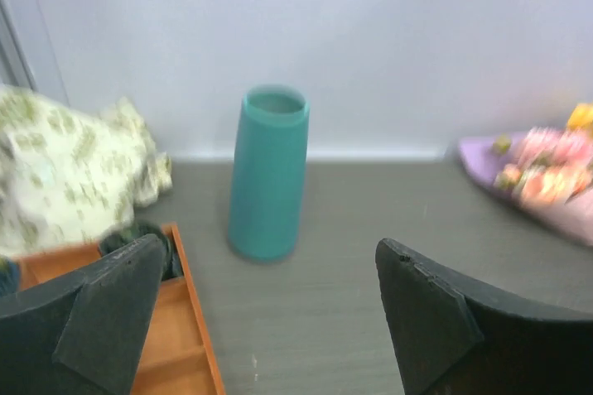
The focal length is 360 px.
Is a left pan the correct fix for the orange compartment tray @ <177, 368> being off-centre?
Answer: yes
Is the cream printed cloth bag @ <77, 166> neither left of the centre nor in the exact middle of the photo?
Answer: no
